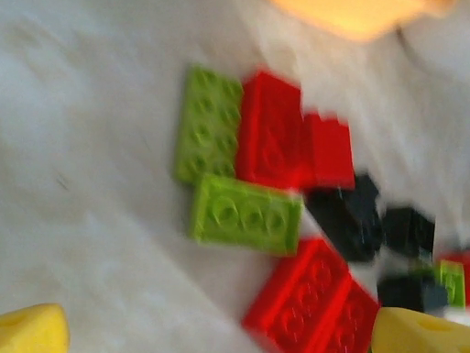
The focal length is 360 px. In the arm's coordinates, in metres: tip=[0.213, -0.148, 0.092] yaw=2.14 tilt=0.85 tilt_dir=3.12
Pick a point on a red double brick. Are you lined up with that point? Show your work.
Red double brick: pixel (315, 323)
Going straight down, the gripper lands at: (122, 301)
Gap right in the picture ≈ 0.096 m
Gap up in the picture ≈ -0.013 m
Picture right, in the arm's axes = (cos(yaw), sin(yaw)) = (cos(2.14), sin(2.14)) = (-0.539, 0.842)
Picture up, in the arm's axes = (-sin(yaw), cos(yaw)) = (-0.842, -0.539)
Move = gap right × picture right + gap up × picture up = 0.096 × (-0.539, 0.842) + (-0.013) × (-0.842, -0.539) = (-0.041, 0.088) m
Goal = tip + move = (0.213, -0.148) + (-0.041, 0.088) = (0.172, -0.060) m
Length of the move = √((-0.041)² + 0.088²) = 0.097 m
Lined up (within 0.02 m)? 0.097 ≥ 0.02, so no
